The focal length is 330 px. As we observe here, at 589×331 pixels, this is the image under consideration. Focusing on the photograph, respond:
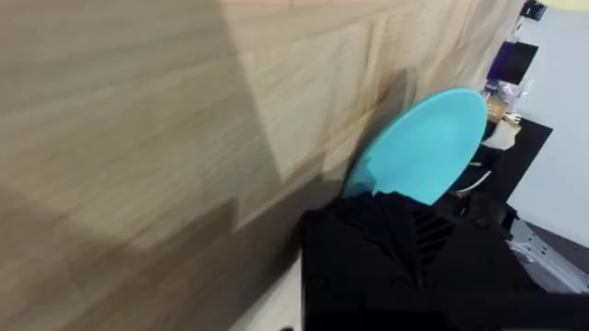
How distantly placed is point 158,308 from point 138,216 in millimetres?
34

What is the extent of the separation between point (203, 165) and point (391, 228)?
3.97 inches

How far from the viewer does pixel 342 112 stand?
0.460ft

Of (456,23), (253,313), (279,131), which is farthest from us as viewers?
(456,23)

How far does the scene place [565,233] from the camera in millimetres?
2060

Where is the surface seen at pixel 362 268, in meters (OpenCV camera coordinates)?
(0.028, 0.039, 0.131)

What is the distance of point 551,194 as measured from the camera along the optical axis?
6.635 ft

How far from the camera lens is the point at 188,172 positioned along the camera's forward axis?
0.075 m

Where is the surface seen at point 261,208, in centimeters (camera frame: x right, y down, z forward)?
(-1.0, 1.4, 11.4)

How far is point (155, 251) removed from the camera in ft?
0.254

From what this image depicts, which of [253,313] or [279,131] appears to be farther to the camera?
[253,313]

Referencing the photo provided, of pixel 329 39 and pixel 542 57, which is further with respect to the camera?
pixel 542 57

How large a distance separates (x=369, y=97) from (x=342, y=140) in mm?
25

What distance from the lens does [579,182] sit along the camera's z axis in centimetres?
190.8

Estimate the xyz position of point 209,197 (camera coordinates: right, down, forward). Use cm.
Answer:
(-2.1, 0.7, 8.6)

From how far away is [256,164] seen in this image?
0.323 feet

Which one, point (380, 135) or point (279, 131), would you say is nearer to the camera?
point (279, 131)

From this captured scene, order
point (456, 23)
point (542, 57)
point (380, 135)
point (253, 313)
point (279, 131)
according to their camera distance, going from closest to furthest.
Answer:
point (279, 131), point (253, 313), point (380, 135), point (456, 23), point (542, 57)

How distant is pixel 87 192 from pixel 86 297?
24 mm

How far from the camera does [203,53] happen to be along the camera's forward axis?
64 millimetres

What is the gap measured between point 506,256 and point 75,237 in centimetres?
15.3

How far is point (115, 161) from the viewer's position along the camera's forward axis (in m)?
0.058

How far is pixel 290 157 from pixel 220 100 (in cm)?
4.7
